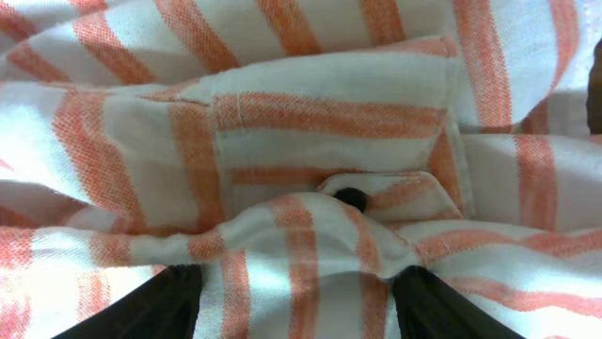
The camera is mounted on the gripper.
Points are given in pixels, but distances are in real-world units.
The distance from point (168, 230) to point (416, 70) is eight centimetres.
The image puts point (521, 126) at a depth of nine centimetres.
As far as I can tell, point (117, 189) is eight centimetres from the camera.
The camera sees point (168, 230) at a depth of eight centimetres.
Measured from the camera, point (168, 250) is eight centimetres away.
